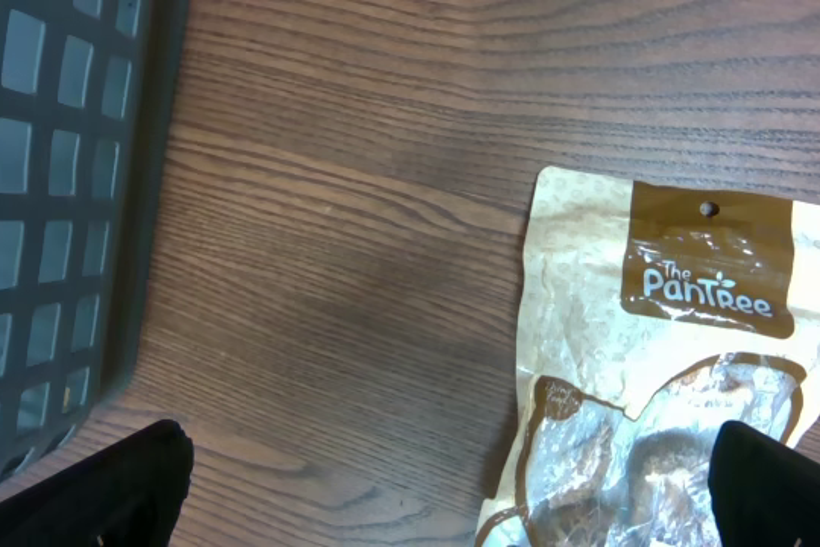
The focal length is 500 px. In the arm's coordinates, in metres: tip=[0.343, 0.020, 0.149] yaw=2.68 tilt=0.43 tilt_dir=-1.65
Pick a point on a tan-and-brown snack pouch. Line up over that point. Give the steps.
Tan-and-brown snack pouch: pixel (705, 290)
Going straight down, the gripper lands at: (492, 324)
Gap right in the picture ≈ 0.092 m
Gap up in the picture ≈ 0.022 m
Picture right, in the arm's axes = (cos(yaw), sin(yaw)) = (cos(2.68), sin(2.68)) = (-0.895, 0.445)
Picture up, in the arm's axes = (-sin(yaw), cos(yaw)) = (-0.445, -0.895)
Move = gap right × picture right + gap up × picture up = 0.092 × (-0.895, 0.445) + 0.022 × (-0.445, -0.895) = (-0.092, 0.021) m
Target = tip + move = (0.343, 0.020) + (-0.092, 0.021) = (0.251, 0.041) m
Distance to move = √((-0.092)² + 0.021²) = 0.094 m
Lined up before the move (within 0.02 m)? 0.094 ≥ 0.02, so no
